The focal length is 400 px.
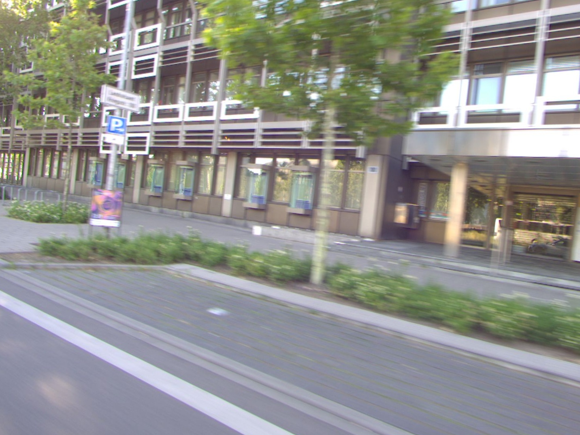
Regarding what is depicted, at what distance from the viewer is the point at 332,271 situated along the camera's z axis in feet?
25.7

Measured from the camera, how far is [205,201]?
2037 centimetres

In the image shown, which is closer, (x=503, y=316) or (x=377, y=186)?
(x=503, y=316)

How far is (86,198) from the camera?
90.1 ft

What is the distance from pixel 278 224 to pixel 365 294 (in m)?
11.5

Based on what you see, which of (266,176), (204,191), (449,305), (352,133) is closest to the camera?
(449,305)

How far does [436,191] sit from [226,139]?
10.1m

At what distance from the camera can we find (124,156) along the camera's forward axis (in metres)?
25.8

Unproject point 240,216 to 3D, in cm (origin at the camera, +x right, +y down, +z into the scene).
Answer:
(-226, -3, 1883)

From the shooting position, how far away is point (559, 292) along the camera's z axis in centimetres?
865

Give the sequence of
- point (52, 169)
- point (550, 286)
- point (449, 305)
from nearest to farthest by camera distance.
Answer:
point (449, 305)
point (550, 286)
point (52, 169)

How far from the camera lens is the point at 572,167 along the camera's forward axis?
9.40 metres

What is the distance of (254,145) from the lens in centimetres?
1707

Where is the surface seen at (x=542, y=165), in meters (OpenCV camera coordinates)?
(6.26, -1.26, 9.44)

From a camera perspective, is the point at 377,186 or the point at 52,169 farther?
the point at 52,169

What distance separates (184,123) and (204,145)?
134 cm

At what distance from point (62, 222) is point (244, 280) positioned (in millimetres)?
9217

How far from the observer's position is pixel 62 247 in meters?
8.24

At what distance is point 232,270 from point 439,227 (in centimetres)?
1071

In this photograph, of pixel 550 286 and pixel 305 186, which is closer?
pixel 550 286

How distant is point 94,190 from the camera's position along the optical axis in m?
26.7

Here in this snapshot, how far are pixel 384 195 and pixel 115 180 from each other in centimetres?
1774

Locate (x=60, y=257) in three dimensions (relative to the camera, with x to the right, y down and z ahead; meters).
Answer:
(-4.36, 0.75, 8.03)
